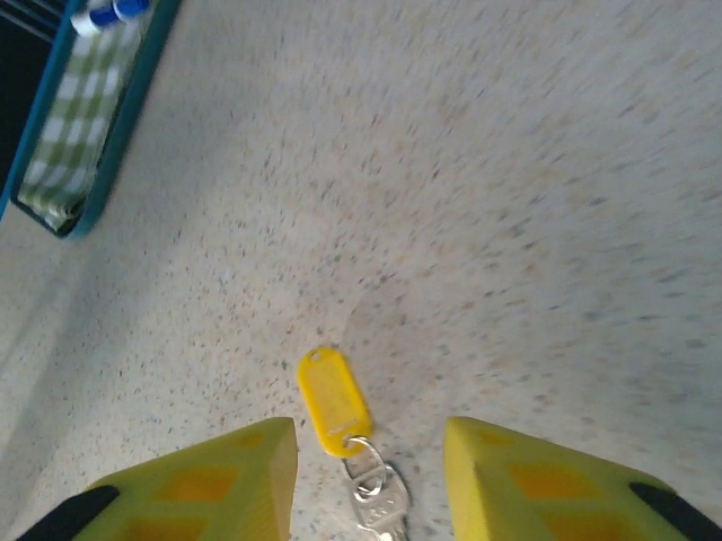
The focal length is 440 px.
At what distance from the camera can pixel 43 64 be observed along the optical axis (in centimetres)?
59.0

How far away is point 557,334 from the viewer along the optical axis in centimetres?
14.7

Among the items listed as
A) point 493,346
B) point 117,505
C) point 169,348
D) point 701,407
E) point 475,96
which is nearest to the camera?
point 117,505

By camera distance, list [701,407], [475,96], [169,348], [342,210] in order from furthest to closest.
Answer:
1. [169,348]
2. [342,210]
3. [475,96]
4. [701,407]

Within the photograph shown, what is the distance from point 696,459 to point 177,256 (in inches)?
11.00

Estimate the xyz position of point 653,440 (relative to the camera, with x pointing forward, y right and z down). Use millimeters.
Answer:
(126, 84, 48)

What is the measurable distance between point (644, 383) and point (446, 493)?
0.249ft

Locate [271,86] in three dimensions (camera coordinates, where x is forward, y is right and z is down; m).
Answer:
(0.269, -0.056, -0.116)

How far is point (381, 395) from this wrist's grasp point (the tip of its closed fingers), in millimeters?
89

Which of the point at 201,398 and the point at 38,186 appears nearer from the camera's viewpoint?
the point at 201,398

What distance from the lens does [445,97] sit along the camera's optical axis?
0.193m

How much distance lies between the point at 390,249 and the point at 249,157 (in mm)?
125

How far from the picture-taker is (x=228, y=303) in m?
0.249

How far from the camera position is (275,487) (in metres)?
0.077

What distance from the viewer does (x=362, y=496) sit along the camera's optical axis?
0.575 ft

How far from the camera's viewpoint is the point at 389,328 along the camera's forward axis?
0.608 feet

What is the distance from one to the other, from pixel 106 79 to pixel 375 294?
37.3cm

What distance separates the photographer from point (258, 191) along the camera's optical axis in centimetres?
25.5

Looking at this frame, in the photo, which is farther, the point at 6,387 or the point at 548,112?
the point at 6,387

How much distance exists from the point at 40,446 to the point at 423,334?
13.73 inches

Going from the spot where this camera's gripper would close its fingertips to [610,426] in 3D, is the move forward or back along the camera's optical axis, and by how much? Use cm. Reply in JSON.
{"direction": "forward", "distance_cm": 4.0}

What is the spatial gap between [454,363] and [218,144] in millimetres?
215

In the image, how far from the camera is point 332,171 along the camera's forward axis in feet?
0.734

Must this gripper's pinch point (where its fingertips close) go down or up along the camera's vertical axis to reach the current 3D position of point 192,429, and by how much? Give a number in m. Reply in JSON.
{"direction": "down", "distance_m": 0.052}

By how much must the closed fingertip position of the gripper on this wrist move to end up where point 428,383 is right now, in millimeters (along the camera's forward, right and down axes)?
(77, 24, 7)

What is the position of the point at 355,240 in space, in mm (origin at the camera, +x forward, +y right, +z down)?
(206, -3, -16)

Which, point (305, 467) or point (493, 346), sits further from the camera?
point (305, 467)
